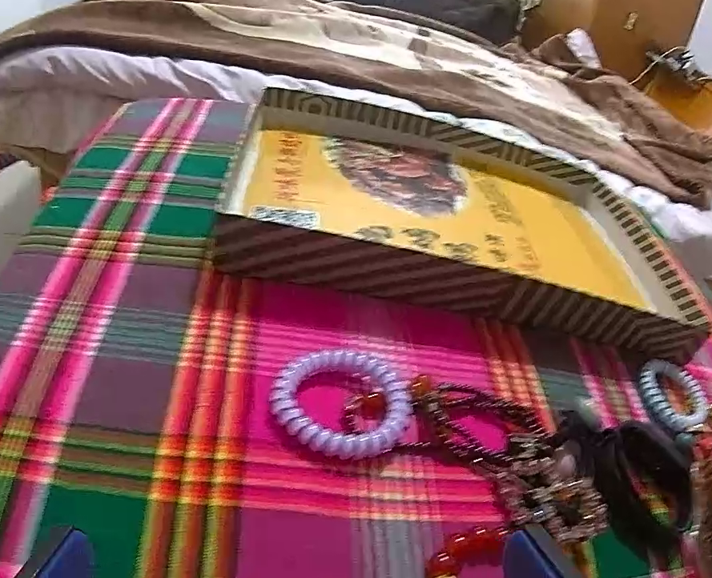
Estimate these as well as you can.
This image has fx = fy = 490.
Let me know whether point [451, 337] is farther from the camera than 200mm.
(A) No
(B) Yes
B

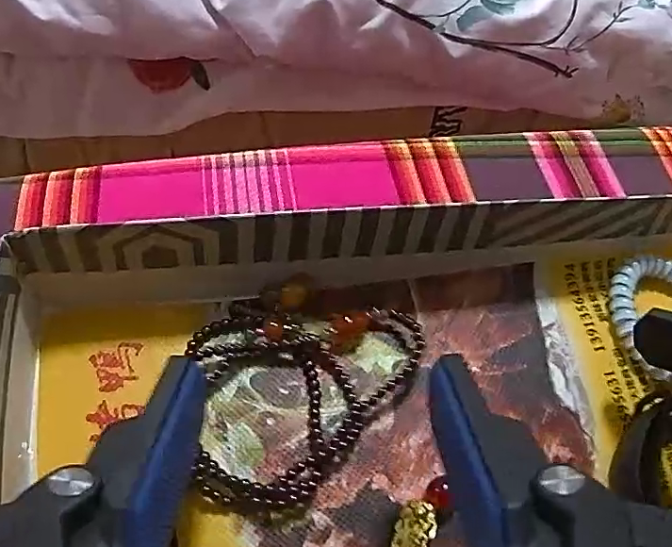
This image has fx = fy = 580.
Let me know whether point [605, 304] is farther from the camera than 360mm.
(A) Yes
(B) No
B

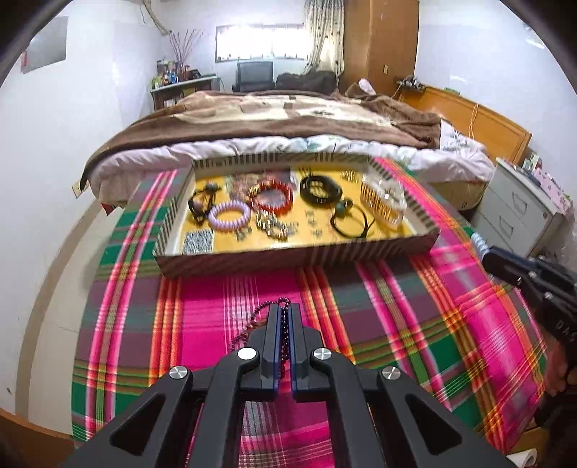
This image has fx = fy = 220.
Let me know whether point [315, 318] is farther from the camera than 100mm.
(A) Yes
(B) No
A

